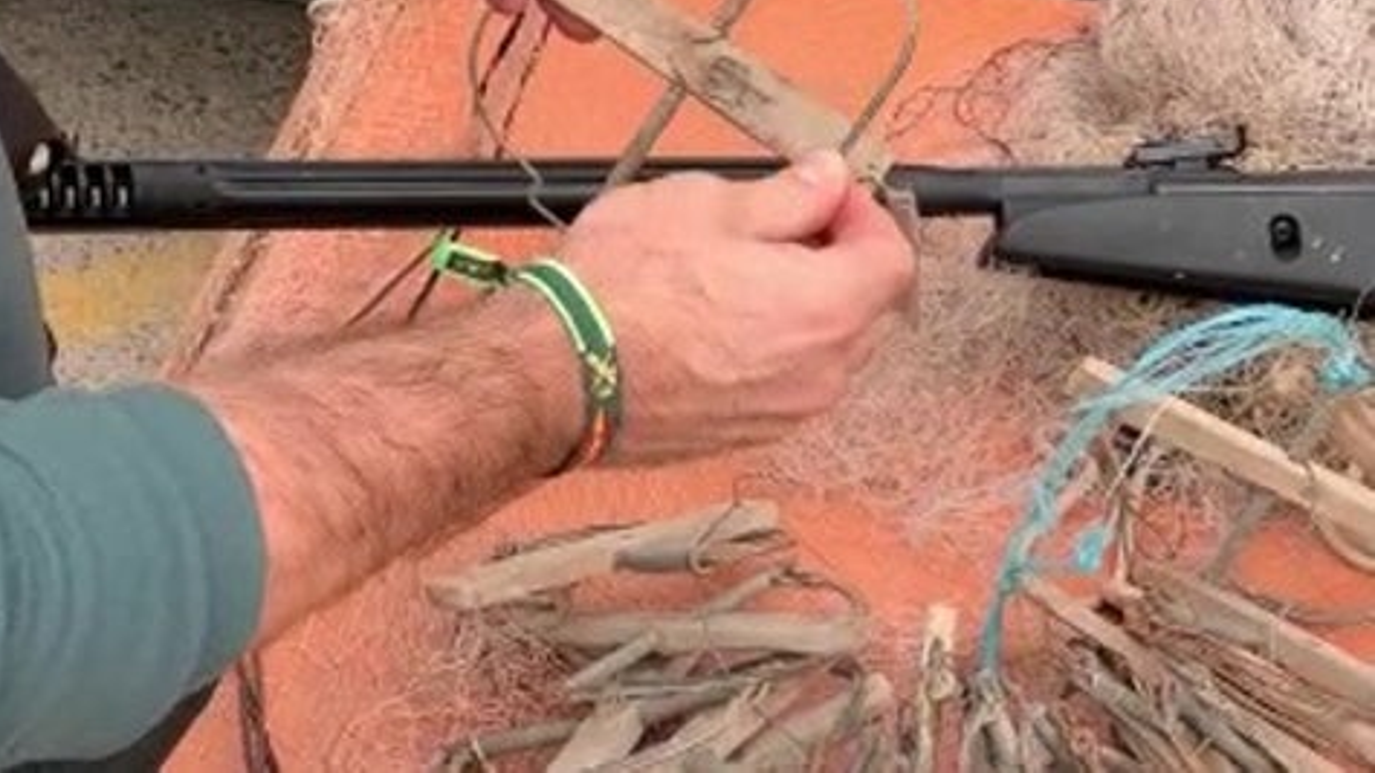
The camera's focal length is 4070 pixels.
Prompt: Measured from the camera, is the rifle barrel farther than the point at (117,325)? Return a boolean.
Response: False

Prompt: Measured from the camera, is the point at (334,409) farther than the point at (577,68)? Return a boolean.
Response: False

Prompt: How much distance separates the camera from the wooden trap stick near (684,47)? Reply in plain English.
Response: About 1.46 meters.

Prompt: Along the viewing direction, how far away is the green bracelet? Reply in plain English.
Response: About 1.35 meters.

Prompt: What distance is the point at (690,221) from the camera at? Reply in plain English.
Response: I'd estimate 1.38 meters.

Prompt: Can you measure the wooden trap stick near (684,47) to the green bracelet near (571,319)? Reply in plain English.
Response: It comes to 0.16 meters.

